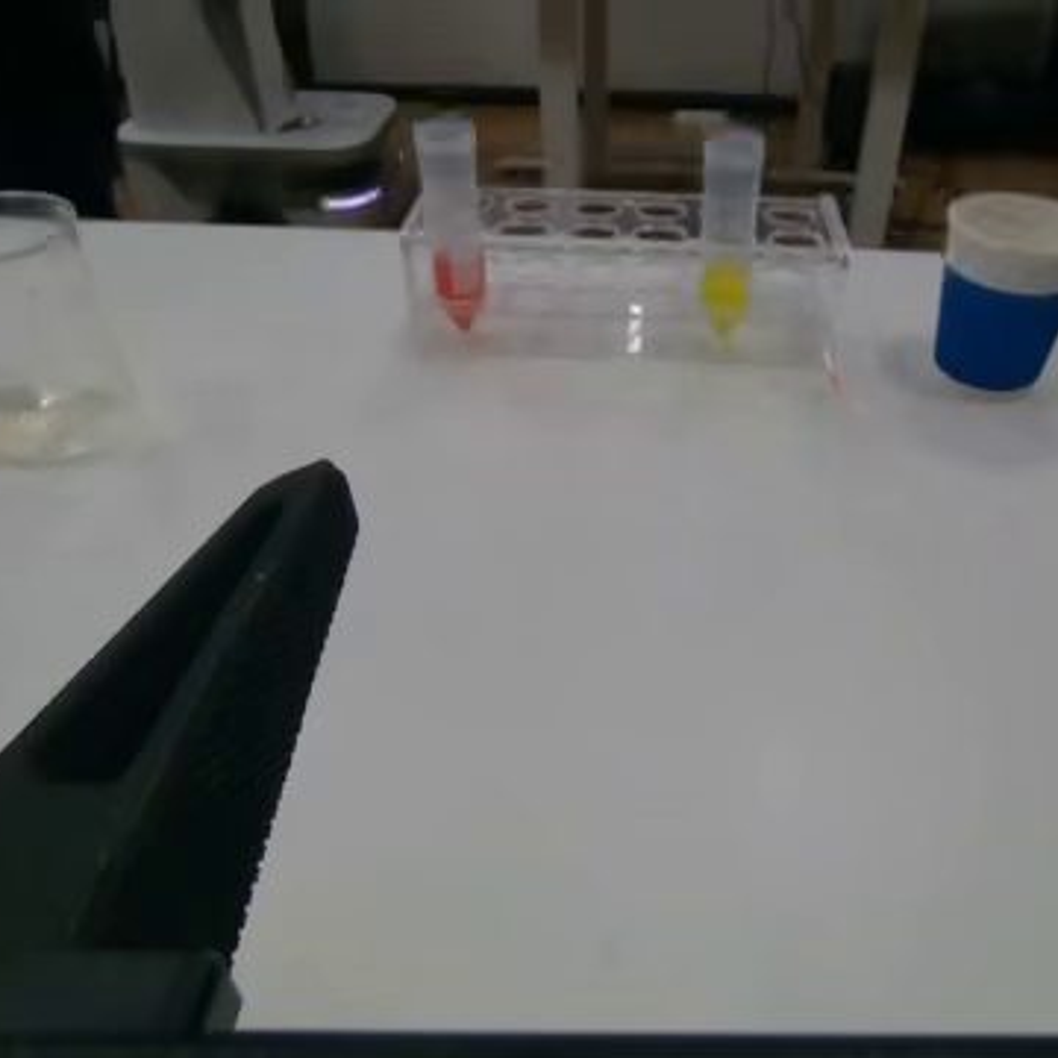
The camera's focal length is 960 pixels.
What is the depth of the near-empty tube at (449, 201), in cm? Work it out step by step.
Real size: about 11.3 cm
Opposite edges: (443, 118), (459, 329)
Size in the image = sqrt((459 - 443)^2 + (329 - 118)^2) = 212 px
Distance = focal length * real size / size in the image = 960 * 11.3 / 212 = 51.2 cm
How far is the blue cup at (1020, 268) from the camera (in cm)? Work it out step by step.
Real size: about 10.4 cm
Opposite edges: (1007, 391), (1029, 198)
Size in the image = sqrt((1029 - 1007)^2 + (391 - 198)^2) = 194 px
Distance = focal length * real size / size in the image = 960 * 10.4 / 194 = 51.5 cm
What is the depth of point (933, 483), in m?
0.47
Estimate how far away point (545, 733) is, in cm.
35.1
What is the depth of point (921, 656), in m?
0.38
